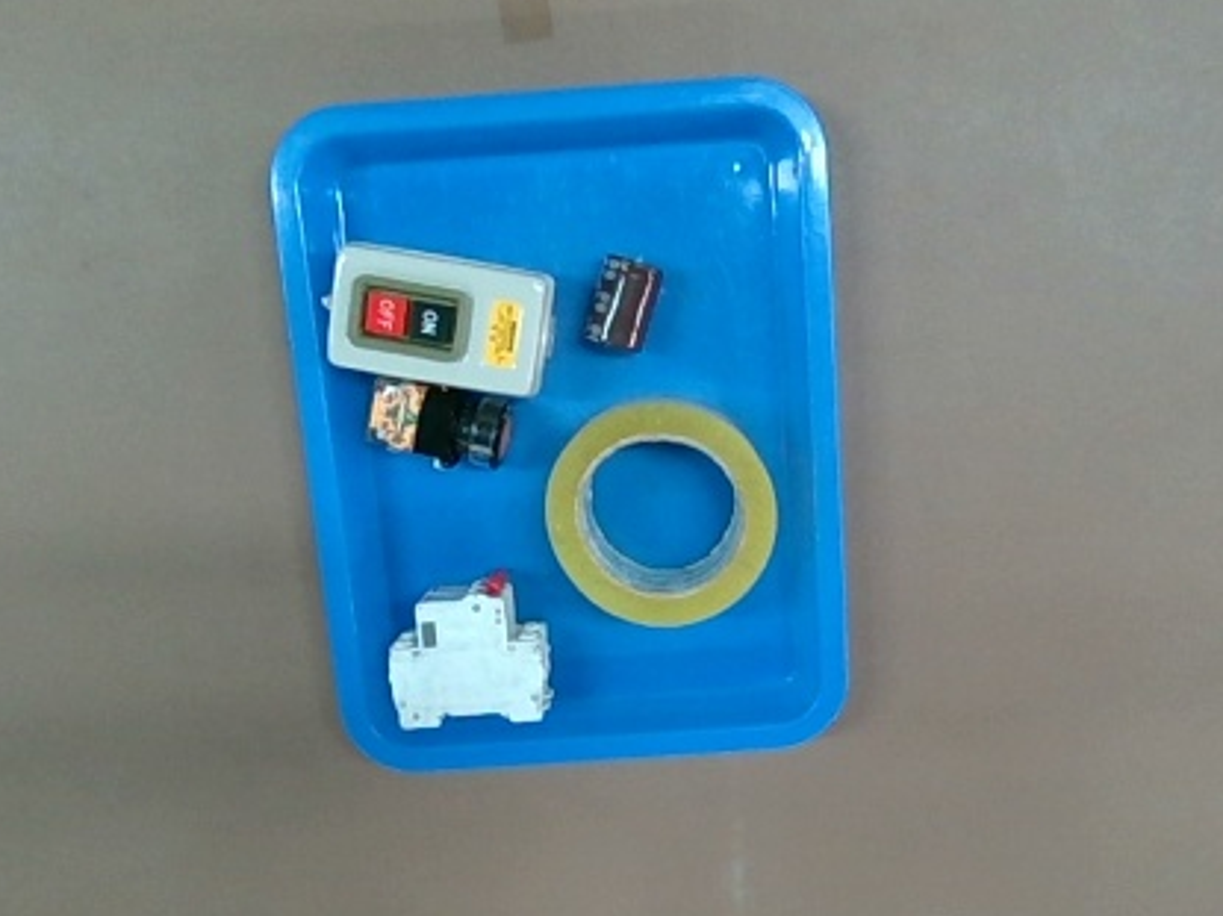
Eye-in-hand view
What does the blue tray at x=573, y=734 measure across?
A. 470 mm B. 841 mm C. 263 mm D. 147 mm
C
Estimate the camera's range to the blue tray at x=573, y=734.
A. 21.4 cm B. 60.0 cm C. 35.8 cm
B
